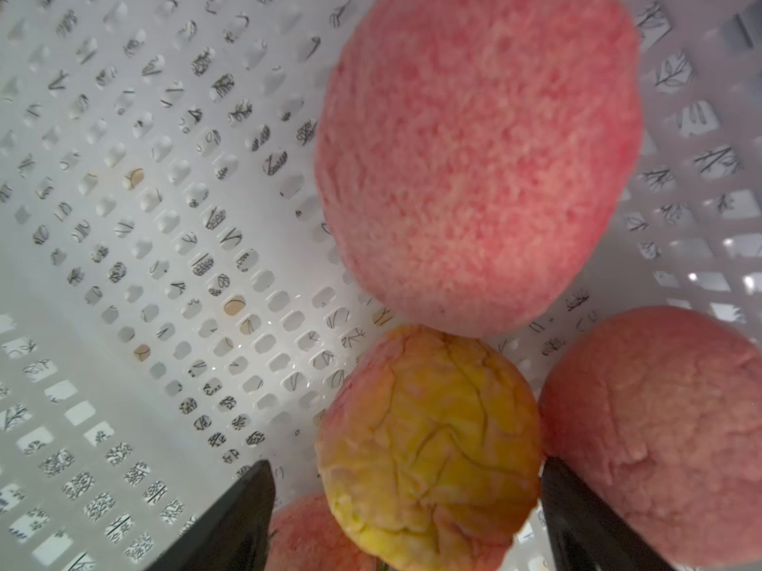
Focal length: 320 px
Input: how far forward must the claw go to be level with the basket at pixel (86, 251)
Output: 6.3 centimeters
Input: What planar nudge makes the fingers point straight at the basket at pixel (86, 251)?
Output: 13.2 centimeters to the left / 4.2 centimeters up
Input: Quick one: lateral offset from the jaws to the peach at pixel (433, 440)?
Output: 0.7 centimeters to the right
Input: Looking through the gripper camera, what's the vertical distance between the gripper's aim line and the peach at pixel (433, 440)?
Output: 2.0 centimeters up
